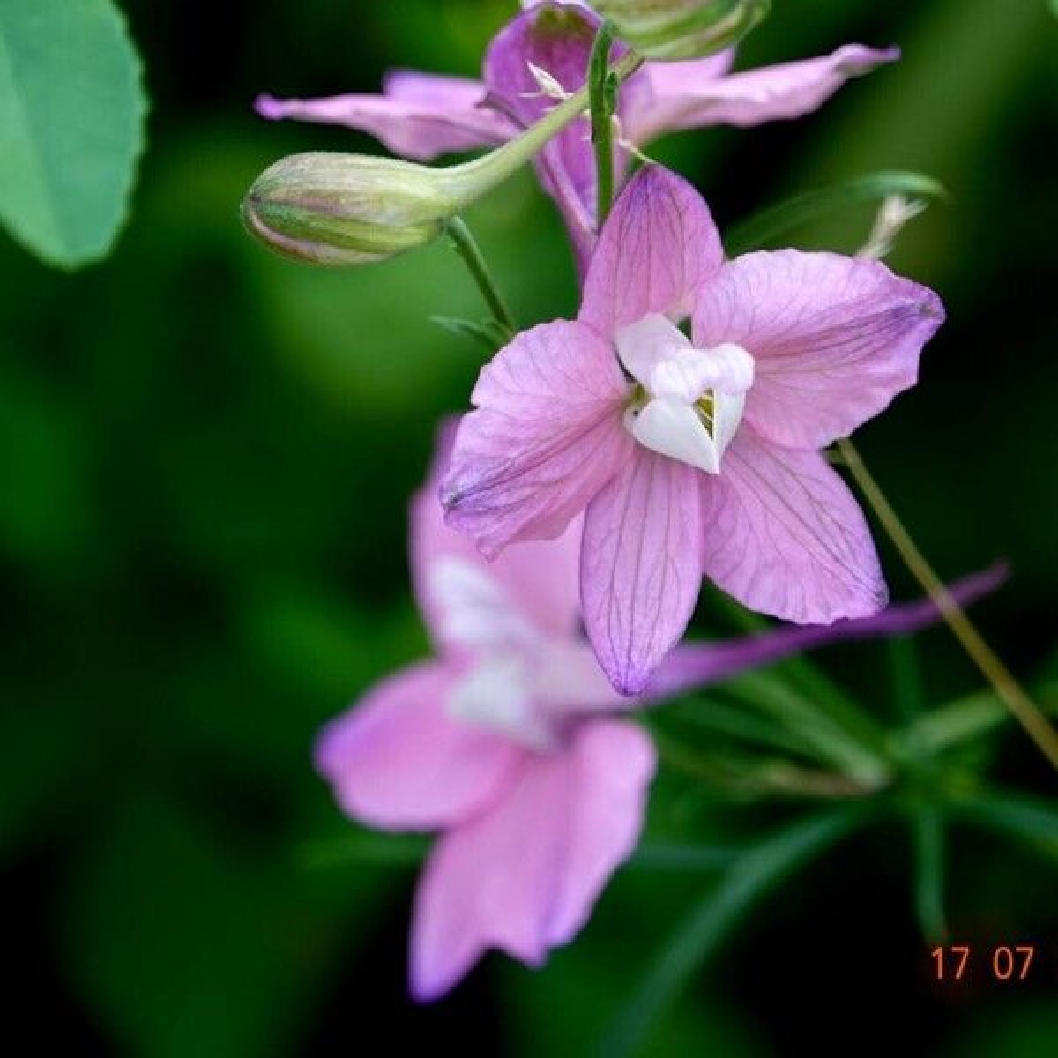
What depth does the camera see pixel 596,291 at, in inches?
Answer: Looks like 6.5 in.
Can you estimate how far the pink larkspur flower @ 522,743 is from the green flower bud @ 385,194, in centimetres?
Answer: I'd say 6.3 cm.
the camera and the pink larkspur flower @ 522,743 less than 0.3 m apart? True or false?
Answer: True.
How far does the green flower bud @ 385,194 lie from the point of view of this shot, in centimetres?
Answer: Somewhere near 16.2 cm.
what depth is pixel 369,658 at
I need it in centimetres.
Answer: Roughly 29.1 cm from the viewpoint.
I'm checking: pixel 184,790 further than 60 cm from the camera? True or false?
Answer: False.
